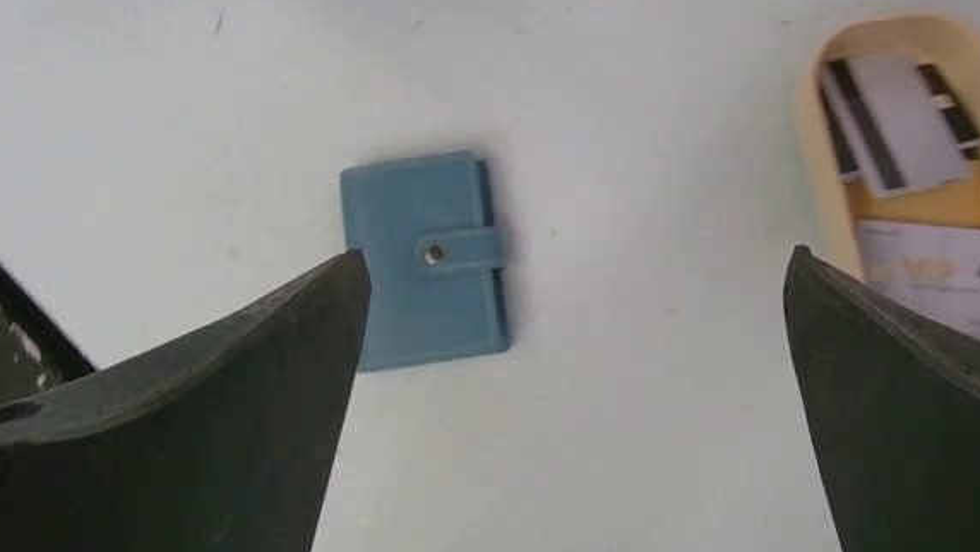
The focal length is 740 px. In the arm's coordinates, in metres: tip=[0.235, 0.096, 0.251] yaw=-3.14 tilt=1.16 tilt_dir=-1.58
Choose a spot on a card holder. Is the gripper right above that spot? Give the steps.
Card holder: at (422, 228)
Spot straight below the gripper: (565, 341)
Gap right in the picture ≈ -0.073 m
Gap up in the picture ≈ 0.054 m
Picture right, in the arm's axes = (cos(yaw), sin(yaw)) = (cos(-3.14), sin(-3.14)) = (-1.000, -0.002)
Picture up, in the arm's axes = (-sin(yaw), cos(yaw)) = (0.002, -1.000)
Move = gap right * picture right + gap up * picture up = -0.073 * (-1.000, -0.002) + 0.054 * (0.002, -1.000) = (0.073, -0.054) m
Goal = tip + move = (0.235, 0.096) + (0.073, -0.054) = (0.308, 0.042) m
Distance to move = sqrt(0.073^2 + (-0.054)^2) = 0.091 m
Lined up (within 0.02 m)? 0.091 >= 0.02, so no
